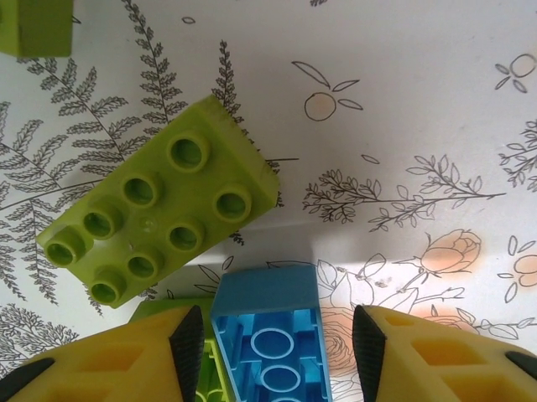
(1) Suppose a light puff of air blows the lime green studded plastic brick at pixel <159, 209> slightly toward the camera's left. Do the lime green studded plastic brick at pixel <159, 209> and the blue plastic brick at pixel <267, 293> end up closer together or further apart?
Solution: Further apart.
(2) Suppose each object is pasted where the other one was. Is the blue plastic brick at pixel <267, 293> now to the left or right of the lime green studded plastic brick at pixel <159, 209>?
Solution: Left.
